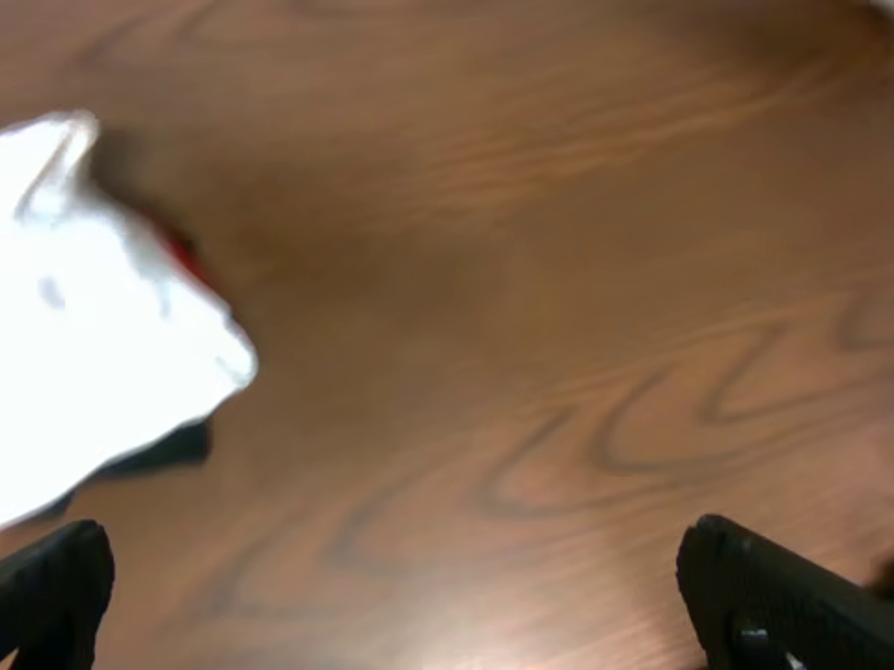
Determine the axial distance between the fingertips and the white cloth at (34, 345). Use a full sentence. Moving straight along its axis, the tool tip reaches the level of the white cloth at (34, 345) after 0.222 m.
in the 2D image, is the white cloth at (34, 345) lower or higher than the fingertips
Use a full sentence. The white cloth at (34, 345) is higher in the 2D image.
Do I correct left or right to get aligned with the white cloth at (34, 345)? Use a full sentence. To bring the tool in line with the white cloth at (34, 345), nudge it left.
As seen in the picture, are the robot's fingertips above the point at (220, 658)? Yes.
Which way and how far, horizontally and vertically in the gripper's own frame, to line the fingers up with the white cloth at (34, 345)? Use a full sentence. To line the gripper up with the white cloth at (34, 345) in its own frame, it should move 0.199 m left and 0.077 m down.
